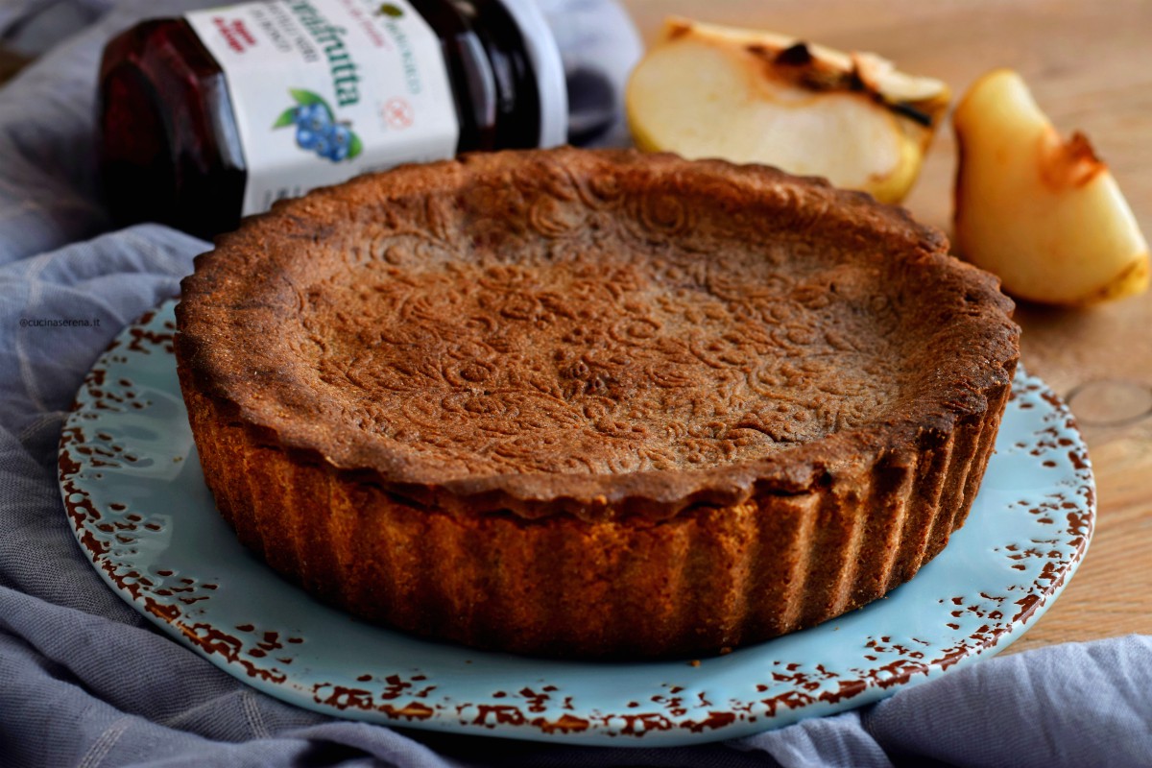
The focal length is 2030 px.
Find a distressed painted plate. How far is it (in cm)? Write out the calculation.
Location: (537, 696)
Edges: (81, 543), (1035, 619)
Size in the image = √((1035 - 81)² + (619 - 543)²) = 957 px
Physical size ≈ 22.8 cm
Distance = focal length × physical size / size in the image = 2030 × 22.8 / 957 = 48.4 cm
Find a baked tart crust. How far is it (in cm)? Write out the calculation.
Location: (591, 396)
Edges: (182, 385), (1000, 408)
Size in the image = √((1000 - 182)² + (408 - 385)²) = 818 px
Physical size ≈ 20.7 cm
Distance = focal length × physical size / size in the image = 2030 × 20.7 / 818 = 51.4 cm
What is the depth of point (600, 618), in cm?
47.2
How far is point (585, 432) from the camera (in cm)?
50.6
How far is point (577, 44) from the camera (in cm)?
76.2
